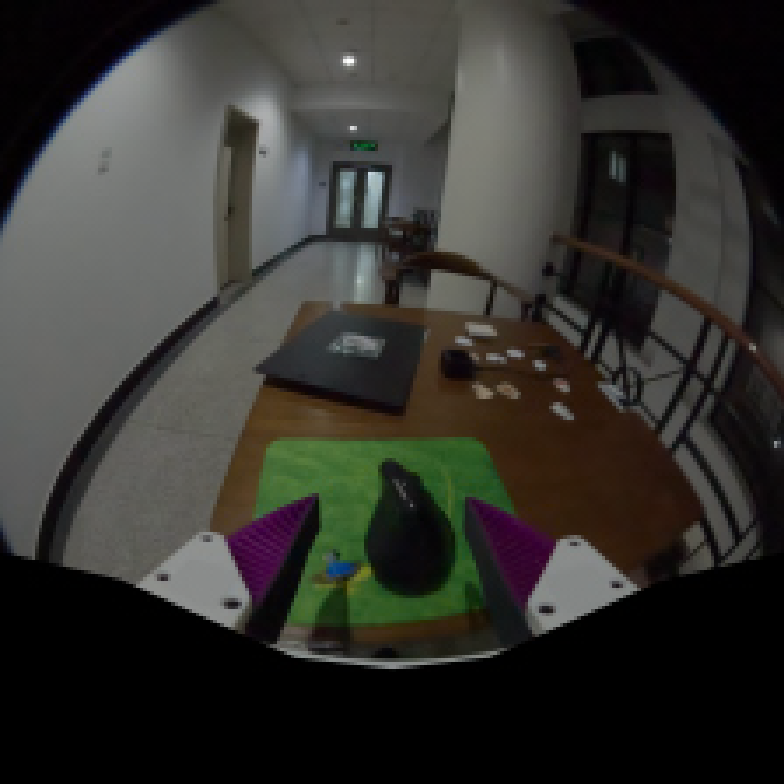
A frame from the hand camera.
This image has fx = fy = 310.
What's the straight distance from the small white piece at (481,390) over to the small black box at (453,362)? Somewhere around 6.3 cm.
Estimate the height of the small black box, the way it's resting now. Its top is 3.1 cm up.
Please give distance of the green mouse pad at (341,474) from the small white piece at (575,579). About 26.1 cm apart.
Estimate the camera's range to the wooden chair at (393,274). About 107.8 cm.
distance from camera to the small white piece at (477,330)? 64.3 cm.
